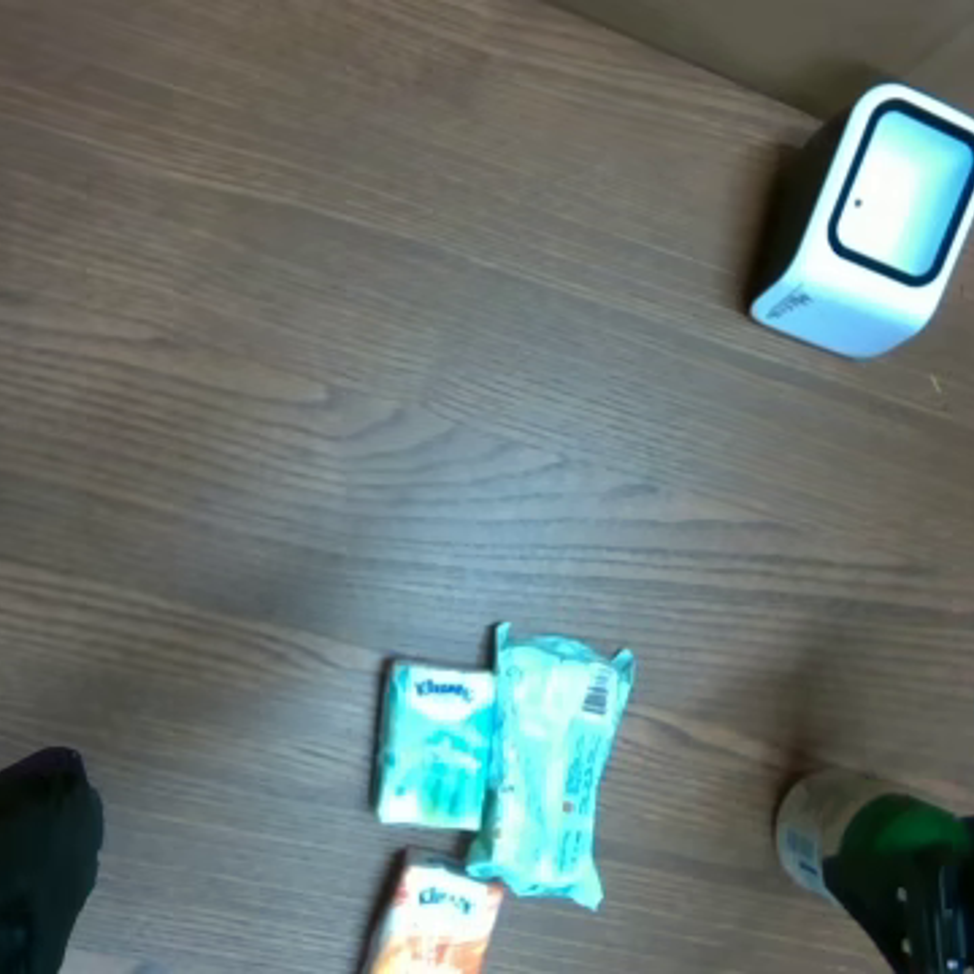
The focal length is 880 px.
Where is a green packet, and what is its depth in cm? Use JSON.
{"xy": [564, 688], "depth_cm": 44.4}
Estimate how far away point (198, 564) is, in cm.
42.5
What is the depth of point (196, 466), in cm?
42.9
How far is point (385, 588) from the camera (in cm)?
44.7
